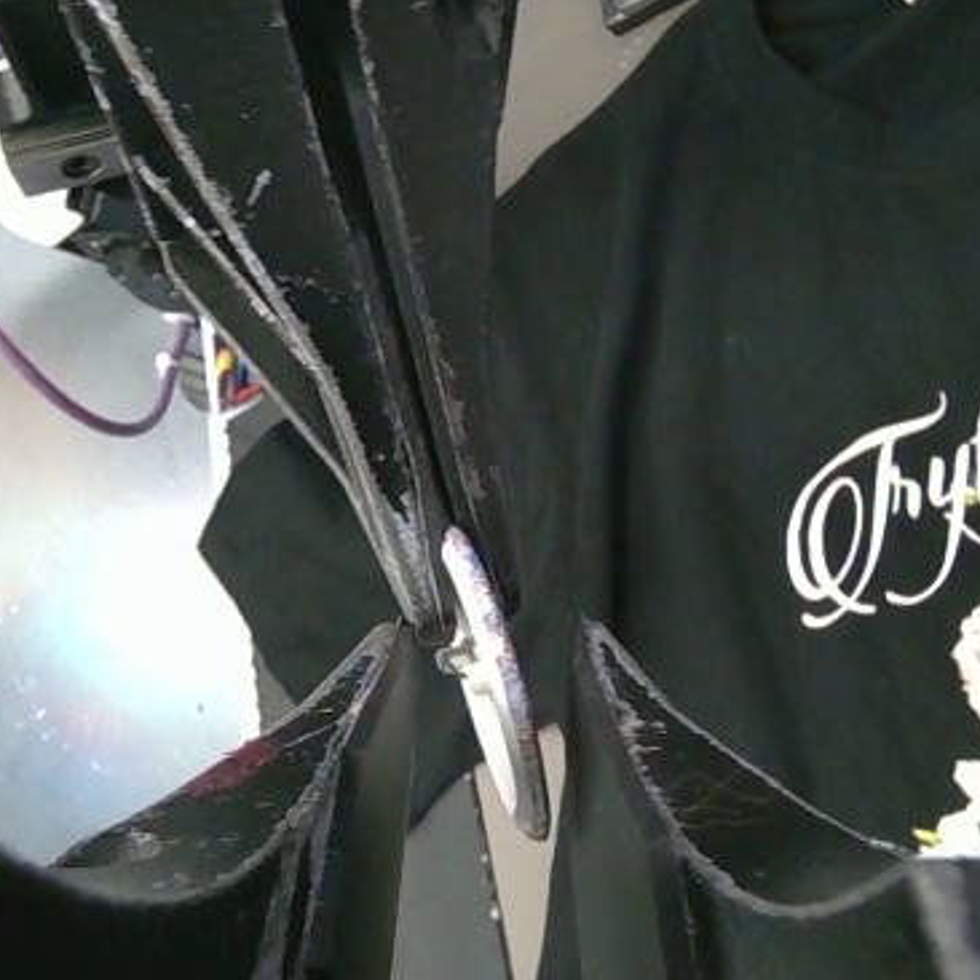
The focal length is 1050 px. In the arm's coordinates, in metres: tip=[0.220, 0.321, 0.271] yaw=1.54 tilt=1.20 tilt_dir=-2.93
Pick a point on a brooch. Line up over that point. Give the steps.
Brooch: at (507, 684)
Spot straight below the gripper: (490, 638)
Error right in the image ≈ 0.009 m
Error up in the image ≈ -0.007 m
Image right, in the arm's axes = (cos(yaw), sin(yaw)) = (cos(1.54), sin(1.54)) = (0.031, 1.000)
Image up, in the arm's axes = (-sin(yaw), cos(yaw)) = (-1.000, 0.031)
Move = error right · image right + error up · image up = 0.009 · (0.031, 1.000) + (-0.007) · (-1.000, 0.031) = (0.007, 0.009) m
New position = tip + move = (0.220, 0.321) + (0.007, 0.009) = (0.227, 0.330) m
Distance to move = √(0.007² + 0.009²) = 0.011 m
Lined up before moving (within 0.02 m)? 0.011 < 0.02, so yes
